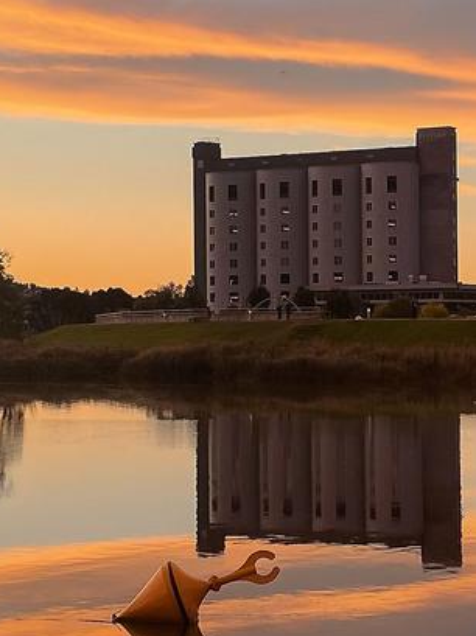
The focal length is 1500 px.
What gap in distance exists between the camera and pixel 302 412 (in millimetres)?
57592

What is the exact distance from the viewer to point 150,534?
2637 centimetres

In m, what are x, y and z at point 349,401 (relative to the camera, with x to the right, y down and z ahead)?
(4.78, 3.62, 64.14)

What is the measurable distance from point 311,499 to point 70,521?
5259mm

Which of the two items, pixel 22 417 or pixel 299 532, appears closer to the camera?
pixel 299 532

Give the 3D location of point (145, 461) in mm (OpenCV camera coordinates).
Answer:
(-2471, 3842, 40332)

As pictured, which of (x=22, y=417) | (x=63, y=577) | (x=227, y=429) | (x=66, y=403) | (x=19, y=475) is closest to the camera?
(x=63, y=577)

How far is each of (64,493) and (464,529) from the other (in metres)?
10.4

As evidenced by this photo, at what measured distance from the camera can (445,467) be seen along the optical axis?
120 feet

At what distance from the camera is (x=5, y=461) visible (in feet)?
137

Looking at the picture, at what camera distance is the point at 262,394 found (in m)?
73.8

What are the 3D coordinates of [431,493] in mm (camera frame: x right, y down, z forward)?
(4068, 3700, 31313)

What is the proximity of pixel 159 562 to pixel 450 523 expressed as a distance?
647cm

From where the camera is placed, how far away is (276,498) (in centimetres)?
3136

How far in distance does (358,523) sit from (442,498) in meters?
3.61

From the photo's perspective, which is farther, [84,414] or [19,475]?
[84,414]

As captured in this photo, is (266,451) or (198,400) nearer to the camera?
(266,451)

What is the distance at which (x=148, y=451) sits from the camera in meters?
43.4

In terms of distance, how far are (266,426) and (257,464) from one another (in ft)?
41.4

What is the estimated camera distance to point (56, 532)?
26.9 metres

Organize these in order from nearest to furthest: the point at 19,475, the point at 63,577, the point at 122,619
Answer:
the point at 122,619, the point at 63,577, the point at 19,475

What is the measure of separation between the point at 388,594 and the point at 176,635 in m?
3.58

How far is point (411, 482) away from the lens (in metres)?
33.3
